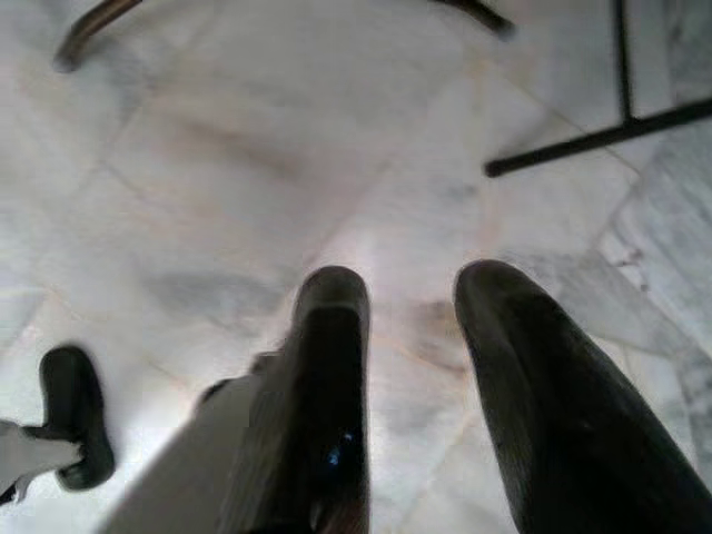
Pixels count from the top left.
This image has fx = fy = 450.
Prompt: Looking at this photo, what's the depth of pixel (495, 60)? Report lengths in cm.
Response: 64.7 centimetres

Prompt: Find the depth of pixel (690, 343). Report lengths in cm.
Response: 67.6 centimetres

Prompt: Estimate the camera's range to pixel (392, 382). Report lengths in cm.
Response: 65.1 centimetres

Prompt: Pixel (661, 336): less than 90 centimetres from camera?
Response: yep

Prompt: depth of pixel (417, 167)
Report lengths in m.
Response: 0.648 metres

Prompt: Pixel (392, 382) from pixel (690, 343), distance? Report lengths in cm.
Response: 46.0 centimetres

